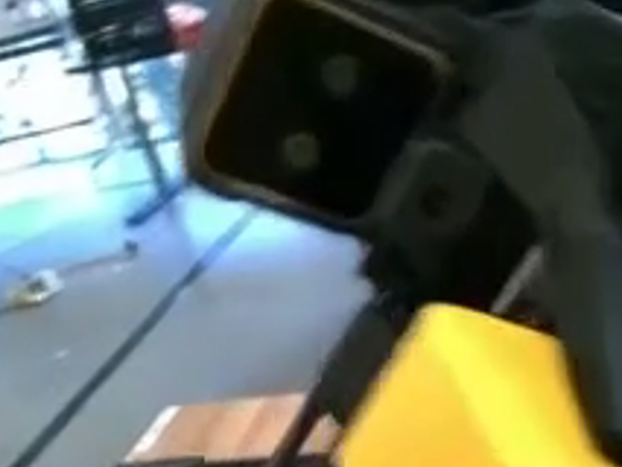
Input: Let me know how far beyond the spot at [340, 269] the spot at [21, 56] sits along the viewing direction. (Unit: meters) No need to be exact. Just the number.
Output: 1.4
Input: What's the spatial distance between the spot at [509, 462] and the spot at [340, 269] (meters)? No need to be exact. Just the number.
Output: 3.2
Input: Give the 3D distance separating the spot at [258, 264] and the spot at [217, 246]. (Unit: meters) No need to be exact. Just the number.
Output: 0.4
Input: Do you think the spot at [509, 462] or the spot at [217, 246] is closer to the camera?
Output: spot at [509, 462]
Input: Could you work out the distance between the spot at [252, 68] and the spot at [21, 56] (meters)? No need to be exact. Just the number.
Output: 4.8
